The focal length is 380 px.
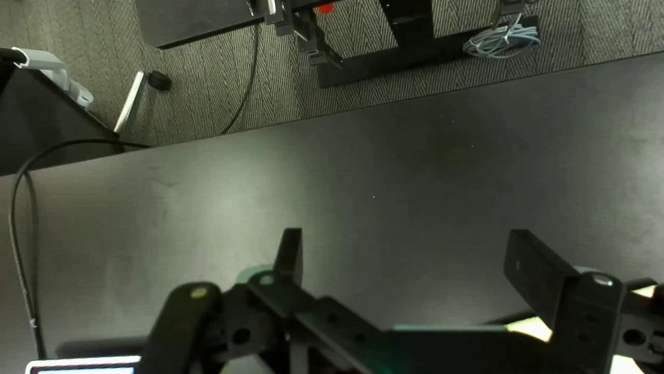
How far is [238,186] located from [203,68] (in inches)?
39.87

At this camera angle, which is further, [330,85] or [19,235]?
[330,85]

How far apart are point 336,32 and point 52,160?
2.888ft

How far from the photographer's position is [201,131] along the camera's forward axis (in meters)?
1.430

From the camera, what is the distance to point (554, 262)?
12.8 cm

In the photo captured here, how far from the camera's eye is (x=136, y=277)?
0.630 m

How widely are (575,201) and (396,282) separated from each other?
23.2 cm

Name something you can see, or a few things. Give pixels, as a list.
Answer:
- towel [531,328]

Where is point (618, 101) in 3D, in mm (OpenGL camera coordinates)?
(301, 92, -403)

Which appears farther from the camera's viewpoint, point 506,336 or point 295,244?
point 295,244

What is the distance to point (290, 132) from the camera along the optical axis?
1.685 feet

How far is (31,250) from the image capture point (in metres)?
0.691

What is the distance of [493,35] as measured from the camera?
1086 millimetres

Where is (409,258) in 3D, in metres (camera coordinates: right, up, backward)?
(0.098, -0.091, -0.494)

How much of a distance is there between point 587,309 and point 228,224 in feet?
1.702

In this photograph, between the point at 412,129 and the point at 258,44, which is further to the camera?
the point at 258,44

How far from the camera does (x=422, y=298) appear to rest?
0.498m

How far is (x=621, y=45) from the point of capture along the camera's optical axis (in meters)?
1.041
